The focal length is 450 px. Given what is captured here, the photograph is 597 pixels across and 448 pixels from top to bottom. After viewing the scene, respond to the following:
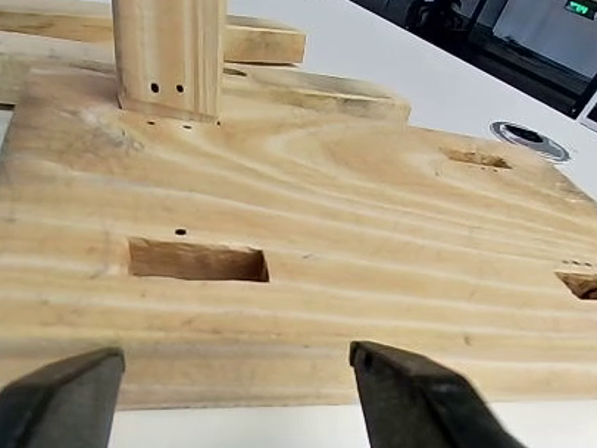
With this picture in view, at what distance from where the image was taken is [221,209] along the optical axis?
14.4cm

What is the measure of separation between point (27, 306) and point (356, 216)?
11.0 centimetres

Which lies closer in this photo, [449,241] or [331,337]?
[331,337]

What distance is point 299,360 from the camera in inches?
4.55

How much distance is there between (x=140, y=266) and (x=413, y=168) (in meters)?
0.137

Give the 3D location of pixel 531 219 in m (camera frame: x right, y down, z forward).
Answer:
(0.101, -0.001, 0.210)

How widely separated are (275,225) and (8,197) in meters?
0.077

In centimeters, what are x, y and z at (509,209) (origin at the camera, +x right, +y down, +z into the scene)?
(9.2, -0.5, 21.1)

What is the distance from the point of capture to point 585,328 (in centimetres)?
15.7

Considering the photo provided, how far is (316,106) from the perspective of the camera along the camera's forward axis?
0.795 ft

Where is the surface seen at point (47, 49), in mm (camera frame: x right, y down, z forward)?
(-116, -80, 214)

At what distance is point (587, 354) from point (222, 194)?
0.130 metres

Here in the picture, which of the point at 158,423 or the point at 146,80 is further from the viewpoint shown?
the point at 146,80

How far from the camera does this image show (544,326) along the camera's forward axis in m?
0.150

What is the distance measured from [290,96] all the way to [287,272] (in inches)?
5.17

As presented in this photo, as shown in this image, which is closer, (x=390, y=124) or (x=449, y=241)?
(x=449, y=241)

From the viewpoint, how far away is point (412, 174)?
0.208m

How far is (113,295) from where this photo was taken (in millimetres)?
101

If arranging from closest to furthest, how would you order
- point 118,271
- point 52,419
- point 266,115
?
point 52,419 < point 118,271 < point 266,115

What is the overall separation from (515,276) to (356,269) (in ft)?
0.215

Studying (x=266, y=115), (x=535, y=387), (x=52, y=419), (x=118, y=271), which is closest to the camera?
(x=52, y=419)

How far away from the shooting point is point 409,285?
14.3 centimetres

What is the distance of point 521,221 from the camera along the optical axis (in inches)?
8.09
